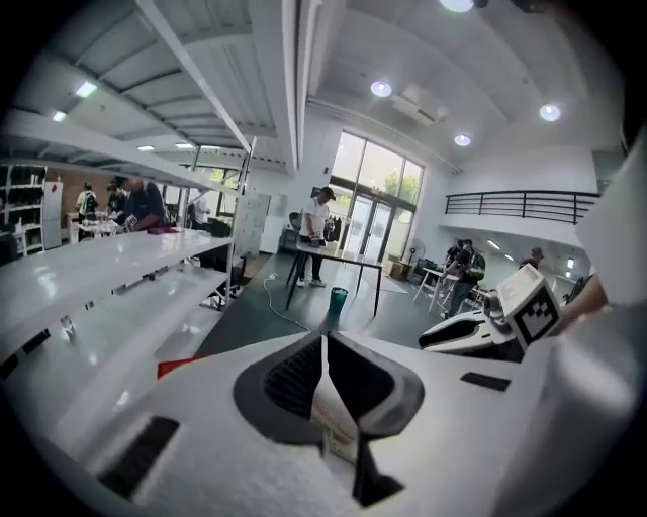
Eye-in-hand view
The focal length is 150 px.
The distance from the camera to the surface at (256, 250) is 423.7 cm.
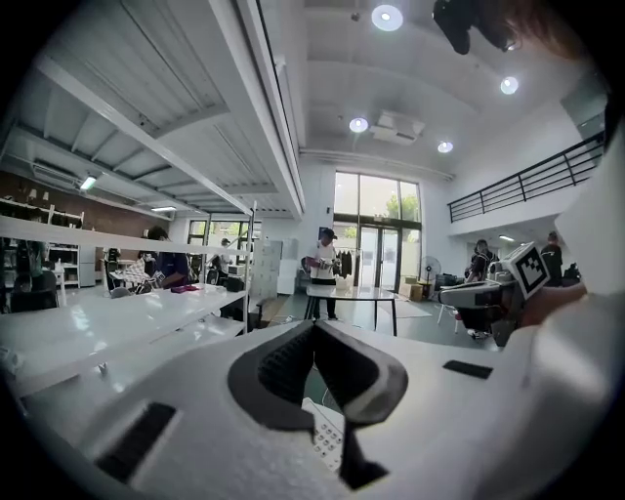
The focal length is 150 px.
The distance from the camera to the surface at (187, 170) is 60.1 cm.
